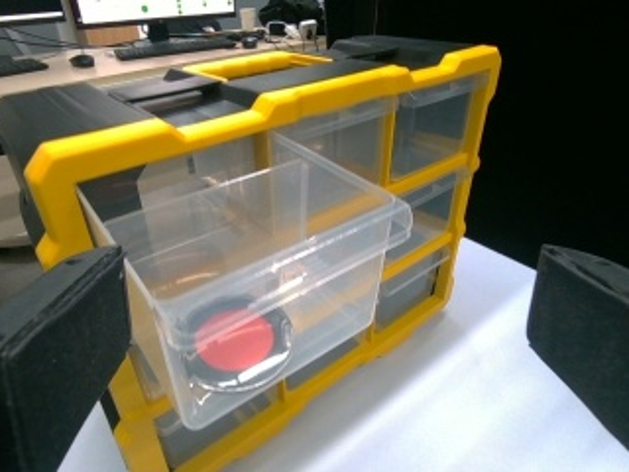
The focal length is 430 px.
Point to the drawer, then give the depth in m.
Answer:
(258, 286), 0.152 m

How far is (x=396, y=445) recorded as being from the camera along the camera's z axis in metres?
0.405

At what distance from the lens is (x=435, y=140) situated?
0.419 metres

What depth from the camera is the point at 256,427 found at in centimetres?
38.7

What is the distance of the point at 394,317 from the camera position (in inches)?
19.81

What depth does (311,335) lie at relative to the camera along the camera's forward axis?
0.696 feet

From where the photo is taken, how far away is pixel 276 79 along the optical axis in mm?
296

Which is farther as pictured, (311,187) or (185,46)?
(185,46)

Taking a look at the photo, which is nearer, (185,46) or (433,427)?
(433,427)

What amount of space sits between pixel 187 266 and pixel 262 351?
0.193 feet

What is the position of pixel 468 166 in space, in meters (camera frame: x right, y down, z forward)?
(0.158, -0.072, 0.452)

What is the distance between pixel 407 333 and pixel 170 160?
37.0 centimetres

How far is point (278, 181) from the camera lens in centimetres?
23.4

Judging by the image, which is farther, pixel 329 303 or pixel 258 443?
pixel 258 443

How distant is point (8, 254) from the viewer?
1712 mm

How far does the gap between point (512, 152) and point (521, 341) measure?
0.688 meters

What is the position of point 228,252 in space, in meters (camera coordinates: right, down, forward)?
(-0.047, 0.009, 0.230)

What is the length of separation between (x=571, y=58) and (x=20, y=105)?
1.016m
